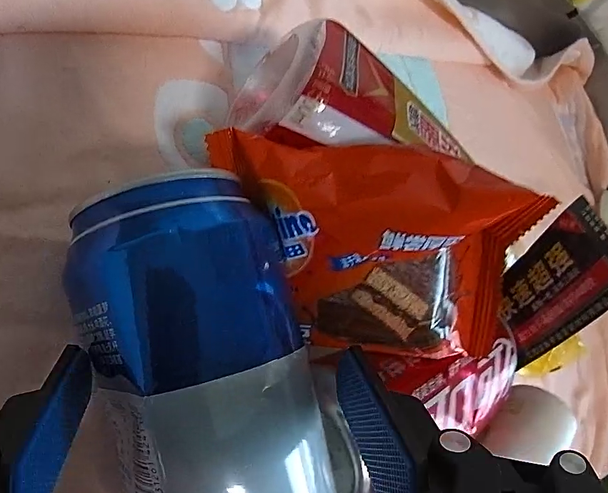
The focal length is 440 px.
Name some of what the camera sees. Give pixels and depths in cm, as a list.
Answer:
- orange snack wrapper (383, 236): 11.7 cm
- black box (569, 279): 16.0 cm

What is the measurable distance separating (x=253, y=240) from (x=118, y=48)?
0.120m

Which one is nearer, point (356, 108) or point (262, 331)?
point (262, 331)

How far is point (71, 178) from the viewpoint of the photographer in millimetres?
140

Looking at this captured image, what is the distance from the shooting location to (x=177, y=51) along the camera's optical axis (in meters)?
0.180

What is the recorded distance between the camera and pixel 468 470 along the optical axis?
7.1cm

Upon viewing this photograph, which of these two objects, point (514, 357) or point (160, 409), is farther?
point (514, 357)

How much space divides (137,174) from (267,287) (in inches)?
3.30

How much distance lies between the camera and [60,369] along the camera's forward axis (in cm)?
9.0

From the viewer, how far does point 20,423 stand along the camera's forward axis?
70 millimetres

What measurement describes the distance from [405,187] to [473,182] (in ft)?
0.066

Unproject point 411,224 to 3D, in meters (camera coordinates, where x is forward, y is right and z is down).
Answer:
(0.116, 0.029, -0.006)

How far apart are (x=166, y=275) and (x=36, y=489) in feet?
0.175

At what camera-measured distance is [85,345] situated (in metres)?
0.098

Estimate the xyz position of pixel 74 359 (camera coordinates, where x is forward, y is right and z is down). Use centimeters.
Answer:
(9.5, -5.5, 2.8)

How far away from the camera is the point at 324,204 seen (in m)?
0.116

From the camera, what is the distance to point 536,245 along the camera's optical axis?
17.0cm

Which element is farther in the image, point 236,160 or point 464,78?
point 464,78
